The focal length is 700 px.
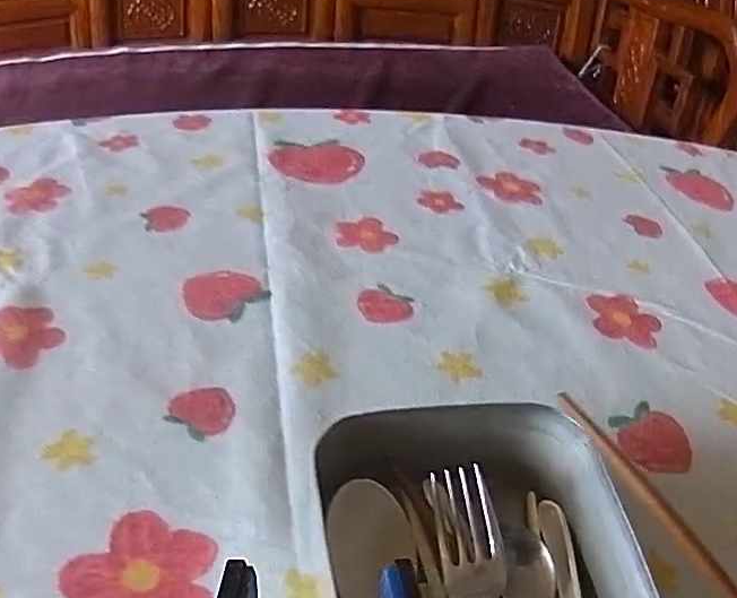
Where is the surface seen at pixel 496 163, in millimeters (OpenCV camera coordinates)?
(114, -122, 607)

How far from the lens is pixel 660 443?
362 millimetres

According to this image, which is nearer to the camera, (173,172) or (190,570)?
(190,570)

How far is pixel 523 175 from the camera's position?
0.59 m

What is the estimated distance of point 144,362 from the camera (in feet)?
1.21

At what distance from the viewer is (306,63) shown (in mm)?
1078

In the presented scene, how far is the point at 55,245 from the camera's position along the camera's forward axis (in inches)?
17.66

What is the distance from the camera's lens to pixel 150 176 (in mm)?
531

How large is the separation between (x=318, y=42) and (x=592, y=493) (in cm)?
108.1

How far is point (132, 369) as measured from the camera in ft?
1.19

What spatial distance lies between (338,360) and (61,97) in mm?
777

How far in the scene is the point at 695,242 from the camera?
0.55 metres

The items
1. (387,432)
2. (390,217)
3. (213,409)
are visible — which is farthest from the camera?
(390,217)

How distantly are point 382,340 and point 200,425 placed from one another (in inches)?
4.70

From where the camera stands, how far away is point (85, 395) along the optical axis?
0.34 m

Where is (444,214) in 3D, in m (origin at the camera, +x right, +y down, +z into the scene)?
(0.058, -0.065, 0.525)

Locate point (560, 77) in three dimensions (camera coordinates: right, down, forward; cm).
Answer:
(33.7, -39.7, 115.4)

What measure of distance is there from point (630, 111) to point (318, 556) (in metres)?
1.04

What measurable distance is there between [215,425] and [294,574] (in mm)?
93

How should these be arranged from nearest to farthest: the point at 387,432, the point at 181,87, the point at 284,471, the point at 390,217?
the point at 387,432 < the point at 284,471 < the point at 390,217 < the point at 181,87

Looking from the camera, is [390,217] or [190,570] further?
[390,217]

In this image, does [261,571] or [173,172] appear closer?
[261,571]

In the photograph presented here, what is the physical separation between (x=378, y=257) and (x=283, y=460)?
0.606 ft
